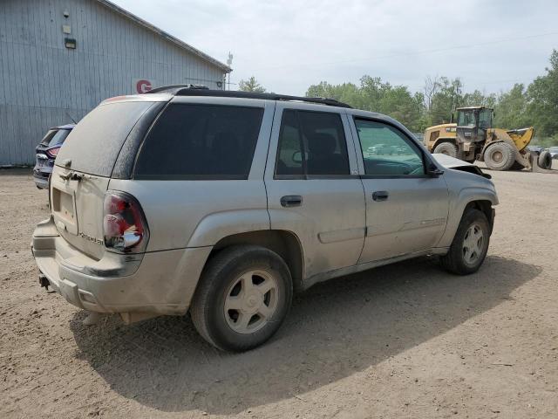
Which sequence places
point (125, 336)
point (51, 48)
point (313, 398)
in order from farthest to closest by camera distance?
1. point (51, 48)
2. point (125, 336)
3. point (313, 398)

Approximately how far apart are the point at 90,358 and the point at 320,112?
8.72 ft

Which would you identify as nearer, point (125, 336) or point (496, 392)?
point (496, 392)

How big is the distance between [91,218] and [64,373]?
1.07 m

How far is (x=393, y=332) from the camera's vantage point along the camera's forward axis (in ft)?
11.8

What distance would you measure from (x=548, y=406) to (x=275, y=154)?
244 cm

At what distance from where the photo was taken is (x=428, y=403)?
268cm

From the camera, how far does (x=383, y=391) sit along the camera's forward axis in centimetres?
279

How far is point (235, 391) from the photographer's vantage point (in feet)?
9.09

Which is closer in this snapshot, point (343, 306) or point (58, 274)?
point (58, 274)

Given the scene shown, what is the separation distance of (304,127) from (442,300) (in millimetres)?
2244

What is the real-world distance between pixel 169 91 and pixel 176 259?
4.29ft

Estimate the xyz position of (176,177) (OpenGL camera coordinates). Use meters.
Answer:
(-0.67, 0.21, -2.83)

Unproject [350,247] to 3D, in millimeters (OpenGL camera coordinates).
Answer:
(622, -332, -3787)

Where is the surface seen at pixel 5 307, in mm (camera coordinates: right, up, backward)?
(-2463, -884, -3898)

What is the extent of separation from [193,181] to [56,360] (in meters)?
1.64

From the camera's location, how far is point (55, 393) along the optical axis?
2703 mm

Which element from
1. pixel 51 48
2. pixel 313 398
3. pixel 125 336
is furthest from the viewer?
pixel 51 48

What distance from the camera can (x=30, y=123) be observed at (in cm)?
1658

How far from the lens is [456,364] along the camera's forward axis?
3.12 meters

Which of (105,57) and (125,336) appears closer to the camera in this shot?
(125,336)

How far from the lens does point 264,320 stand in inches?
131

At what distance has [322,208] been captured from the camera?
3498mm
